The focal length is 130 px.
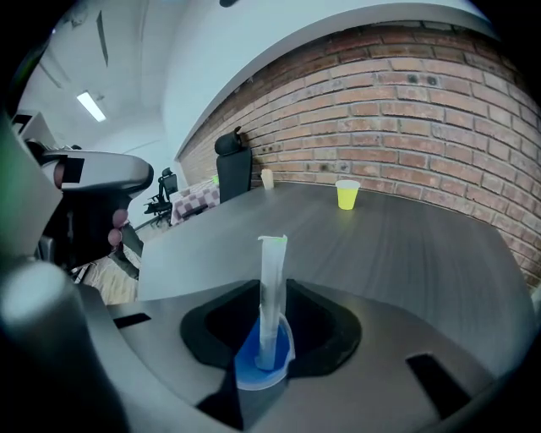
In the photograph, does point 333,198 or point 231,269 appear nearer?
point 231,269

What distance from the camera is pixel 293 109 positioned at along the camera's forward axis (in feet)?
1.613

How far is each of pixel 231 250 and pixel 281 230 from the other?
0.460 ft

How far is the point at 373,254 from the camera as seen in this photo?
0.208m

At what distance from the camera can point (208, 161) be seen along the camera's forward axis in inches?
56.93

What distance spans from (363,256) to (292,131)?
2.025 ft

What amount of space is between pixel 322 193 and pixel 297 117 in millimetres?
378

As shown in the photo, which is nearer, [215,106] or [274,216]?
[274,216]

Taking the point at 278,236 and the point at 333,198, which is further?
the point at 333,198

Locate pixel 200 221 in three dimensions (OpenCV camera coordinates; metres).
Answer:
(-0.283, 0.018, 0.481)

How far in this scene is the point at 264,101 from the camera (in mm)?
566

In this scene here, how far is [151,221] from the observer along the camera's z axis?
269.8 centimetres

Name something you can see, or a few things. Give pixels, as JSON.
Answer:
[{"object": "blue cup", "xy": [253, 370]}]

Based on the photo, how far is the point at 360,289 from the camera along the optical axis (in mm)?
160

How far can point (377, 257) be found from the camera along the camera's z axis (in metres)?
0.198

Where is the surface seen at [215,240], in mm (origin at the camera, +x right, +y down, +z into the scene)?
(-158, 67, 350)

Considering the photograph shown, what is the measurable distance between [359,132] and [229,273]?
61.1cm

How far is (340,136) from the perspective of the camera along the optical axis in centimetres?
42.5
